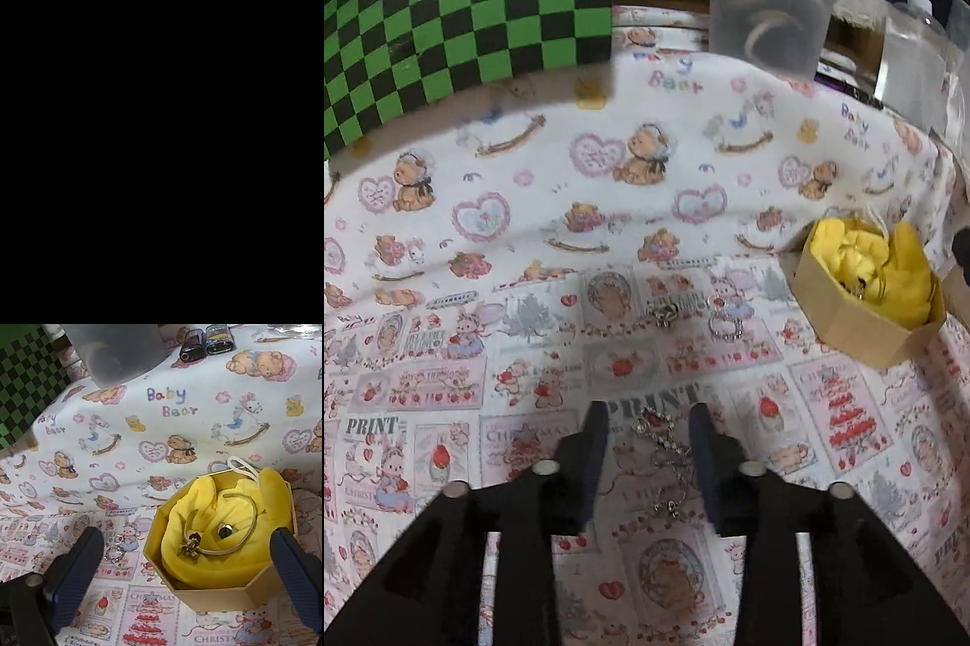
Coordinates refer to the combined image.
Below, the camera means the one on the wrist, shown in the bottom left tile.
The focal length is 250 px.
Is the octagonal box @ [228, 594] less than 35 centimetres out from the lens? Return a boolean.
True
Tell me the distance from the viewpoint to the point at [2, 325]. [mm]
185 millimetres.
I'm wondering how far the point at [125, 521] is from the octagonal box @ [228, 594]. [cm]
16.8 centimetres.
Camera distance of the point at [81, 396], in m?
0.212 metres.
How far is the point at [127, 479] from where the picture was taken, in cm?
25.8 centimetres.
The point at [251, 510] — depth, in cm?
20.1 centimetres.
